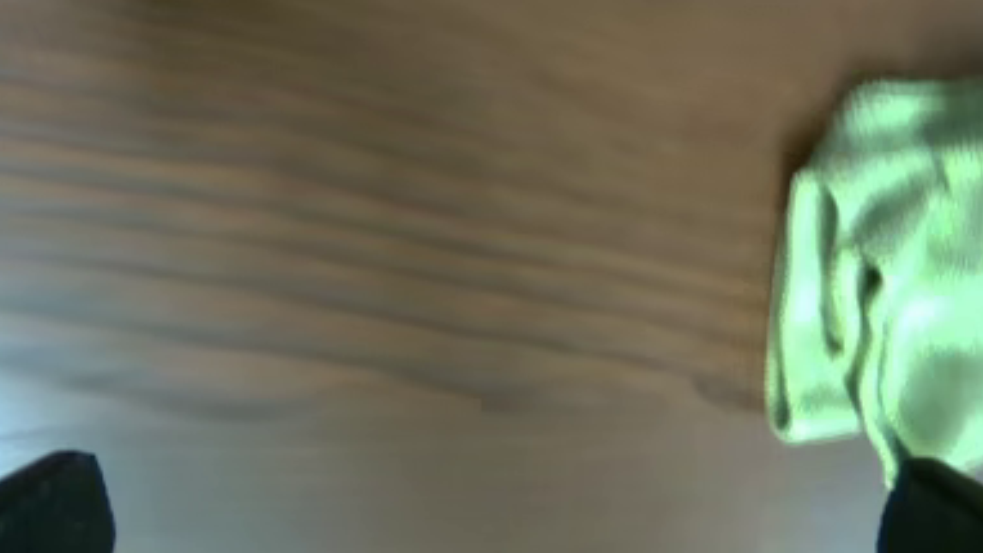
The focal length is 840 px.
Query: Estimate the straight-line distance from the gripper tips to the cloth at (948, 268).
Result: Close to 258 millimeters.
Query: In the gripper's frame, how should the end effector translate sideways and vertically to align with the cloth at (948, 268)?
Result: Move the gripper 163 millimeters to the right and 78 millimeters down.
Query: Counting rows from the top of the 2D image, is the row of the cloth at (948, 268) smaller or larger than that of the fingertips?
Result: The row number is smaller for the cloth at (948, 268).
